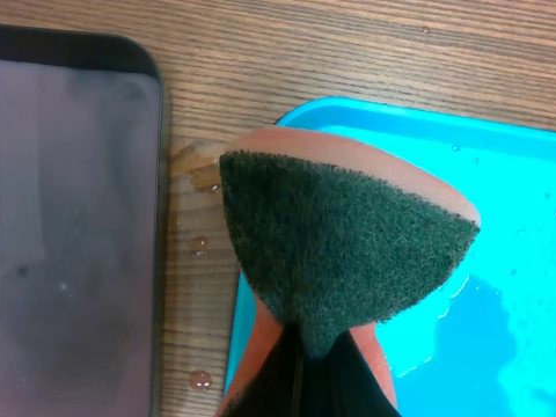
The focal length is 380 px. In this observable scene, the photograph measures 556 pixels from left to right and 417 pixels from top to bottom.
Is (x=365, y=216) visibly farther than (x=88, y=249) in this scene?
No

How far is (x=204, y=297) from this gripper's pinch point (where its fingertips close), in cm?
16.5

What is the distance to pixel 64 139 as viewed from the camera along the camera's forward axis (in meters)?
0.240

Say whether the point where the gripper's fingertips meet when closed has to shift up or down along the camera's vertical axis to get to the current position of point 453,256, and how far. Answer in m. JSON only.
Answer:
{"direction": "up", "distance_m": 0.024}

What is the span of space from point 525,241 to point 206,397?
0.238 metres

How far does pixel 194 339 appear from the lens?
251mm

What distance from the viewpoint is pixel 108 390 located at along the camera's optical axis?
0.254m

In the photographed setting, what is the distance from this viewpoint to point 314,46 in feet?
0.769

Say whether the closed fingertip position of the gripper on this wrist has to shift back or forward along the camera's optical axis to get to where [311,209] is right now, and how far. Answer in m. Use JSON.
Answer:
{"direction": "back", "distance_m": 0.023}

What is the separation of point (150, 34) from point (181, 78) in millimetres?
32

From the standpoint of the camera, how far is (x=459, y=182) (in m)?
0.236

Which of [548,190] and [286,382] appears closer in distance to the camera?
[286,382]

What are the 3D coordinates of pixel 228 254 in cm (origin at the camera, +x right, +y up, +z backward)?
(-3.1, -2.9, -24.6)

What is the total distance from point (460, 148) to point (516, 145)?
0.115ft

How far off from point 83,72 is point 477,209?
0.261 metres

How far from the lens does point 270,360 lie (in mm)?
73

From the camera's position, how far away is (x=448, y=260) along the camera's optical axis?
7.3 cm

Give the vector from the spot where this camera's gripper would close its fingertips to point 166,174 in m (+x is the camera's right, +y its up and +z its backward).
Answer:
(-0.076, 0.055, -0.145)

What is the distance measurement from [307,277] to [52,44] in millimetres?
211

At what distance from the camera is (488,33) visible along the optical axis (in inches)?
9.07

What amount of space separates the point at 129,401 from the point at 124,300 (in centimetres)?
6.8

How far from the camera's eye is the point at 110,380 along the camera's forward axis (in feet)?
0.831

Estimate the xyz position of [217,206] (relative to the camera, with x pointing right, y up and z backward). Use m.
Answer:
(-0.038, 0.001, -0.244)

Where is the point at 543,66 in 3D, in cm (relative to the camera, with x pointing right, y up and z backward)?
(17.5, 9.4, -23.1)

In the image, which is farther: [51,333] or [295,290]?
[51,333]
